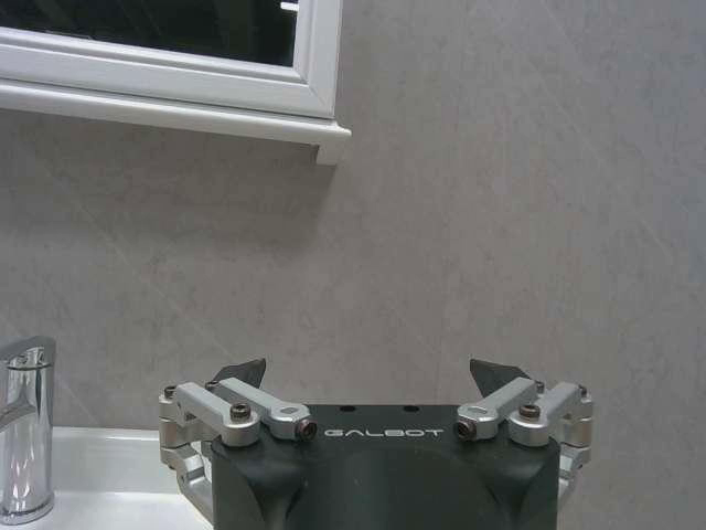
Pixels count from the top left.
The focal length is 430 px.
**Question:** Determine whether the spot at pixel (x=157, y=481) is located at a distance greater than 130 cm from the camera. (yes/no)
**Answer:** no

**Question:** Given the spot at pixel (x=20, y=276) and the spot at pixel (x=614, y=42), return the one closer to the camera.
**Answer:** the spot at pixel (x=20, y=276)

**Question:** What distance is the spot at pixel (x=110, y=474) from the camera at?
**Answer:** 51.2 cm

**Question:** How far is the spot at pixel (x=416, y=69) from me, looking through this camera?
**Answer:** 58.7 cm

